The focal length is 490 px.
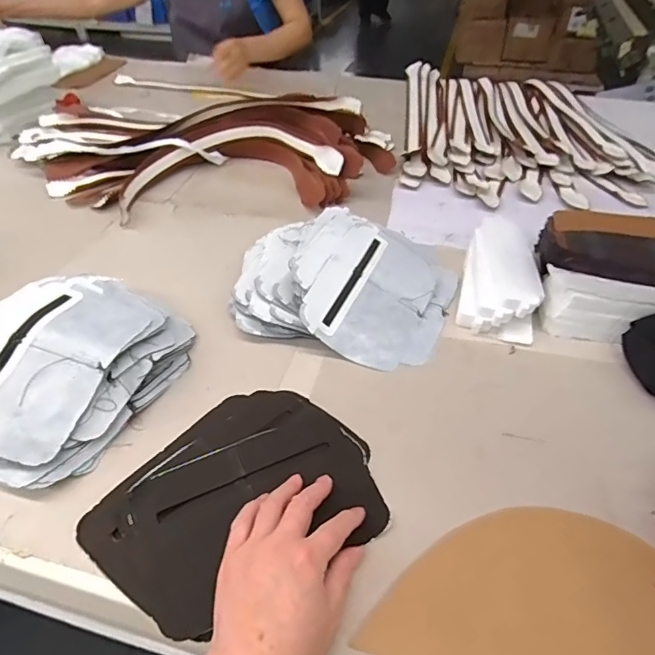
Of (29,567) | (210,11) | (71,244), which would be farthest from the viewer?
(210,11)

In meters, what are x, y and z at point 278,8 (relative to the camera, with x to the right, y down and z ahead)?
(-0.127, -0.833, 1.267)

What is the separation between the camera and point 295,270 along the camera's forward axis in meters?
0.565

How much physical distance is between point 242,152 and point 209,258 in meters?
0.303

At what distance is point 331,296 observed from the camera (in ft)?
1.827

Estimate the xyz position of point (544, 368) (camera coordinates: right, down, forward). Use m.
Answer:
(0.244, 0.046, 0.546)

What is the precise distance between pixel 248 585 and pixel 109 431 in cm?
21.8

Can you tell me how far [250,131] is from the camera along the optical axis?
86.4 centimetres

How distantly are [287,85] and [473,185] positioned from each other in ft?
1.899

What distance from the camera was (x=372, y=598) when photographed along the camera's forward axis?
14.36 inches

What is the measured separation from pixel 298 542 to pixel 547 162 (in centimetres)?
81.4

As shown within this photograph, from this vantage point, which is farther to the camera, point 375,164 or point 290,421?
point 375,164

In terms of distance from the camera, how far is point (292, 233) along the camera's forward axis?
658 mm

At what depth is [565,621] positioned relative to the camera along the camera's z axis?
1.186ft

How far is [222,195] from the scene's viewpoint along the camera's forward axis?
2.741 feet

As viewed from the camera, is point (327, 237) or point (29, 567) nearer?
point (29, 567)

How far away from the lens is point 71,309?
1.670 feet

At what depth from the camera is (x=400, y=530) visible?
0.405 metres

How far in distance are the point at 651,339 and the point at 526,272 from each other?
0.151 meters

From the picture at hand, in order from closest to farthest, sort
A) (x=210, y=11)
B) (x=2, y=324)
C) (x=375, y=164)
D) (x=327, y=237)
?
(x=2, y=324), (x=327, y=237), (x=375, y=164), (x=210, y=11)

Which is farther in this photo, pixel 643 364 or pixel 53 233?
pixel 53 233

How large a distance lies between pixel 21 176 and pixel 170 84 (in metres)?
0.489

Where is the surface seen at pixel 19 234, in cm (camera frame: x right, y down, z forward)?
(-48.7, -14.7, 76.8)
